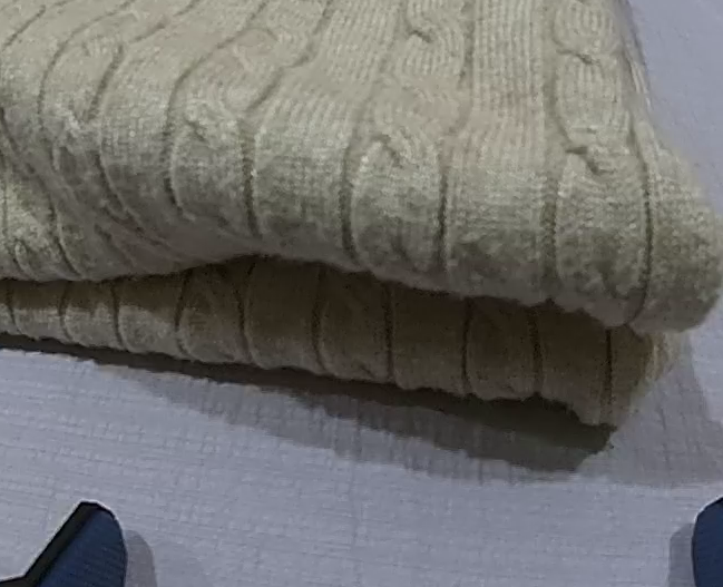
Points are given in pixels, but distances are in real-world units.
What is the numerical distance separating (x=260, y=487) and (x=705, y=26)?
210 mm

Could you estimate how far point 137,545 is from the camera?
0.108 meters

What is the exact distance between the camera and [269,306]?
122mm

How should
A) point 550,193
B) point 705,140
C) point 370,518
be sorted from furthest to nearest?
point 705,140 → point 370,518 → point 550,193

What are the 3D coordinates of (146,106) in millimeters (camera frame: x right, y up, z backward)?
(-35, 30, -105)

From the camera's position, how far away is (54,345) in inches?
5.34

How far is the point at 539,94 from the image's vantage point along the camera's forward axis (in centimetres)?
10.1

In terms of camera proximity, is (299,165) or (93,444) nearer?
(299,165)

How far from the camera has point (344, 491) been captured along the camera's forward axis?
0.368ft

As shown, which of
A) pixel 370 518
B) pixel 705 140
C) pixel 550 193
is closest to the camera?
pixel 550 193

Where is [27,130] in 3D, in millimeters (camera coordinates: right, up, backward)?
(-63, 31, -115)

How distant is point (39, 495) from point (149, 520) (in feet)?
0.077

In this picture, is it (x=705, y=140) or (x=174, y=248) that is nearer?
(x=174, y=248)

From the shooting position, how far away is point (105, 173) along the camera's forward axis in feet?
0.361

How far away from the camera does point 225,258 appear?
119 mm

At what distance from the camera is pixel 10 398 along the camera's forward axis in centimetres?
12.7

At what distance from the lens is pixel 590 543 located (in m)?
0.104

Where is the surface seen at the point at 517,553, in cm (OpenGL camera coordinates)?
(2.5, -4.2, -10.4)

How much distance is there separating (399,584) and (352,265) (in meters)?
0.051

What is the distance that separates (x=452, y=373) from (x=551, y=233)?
35 millimetres

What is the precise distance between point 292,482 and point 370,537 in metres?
0.017

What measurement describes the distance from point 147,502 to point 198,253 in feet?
0.146
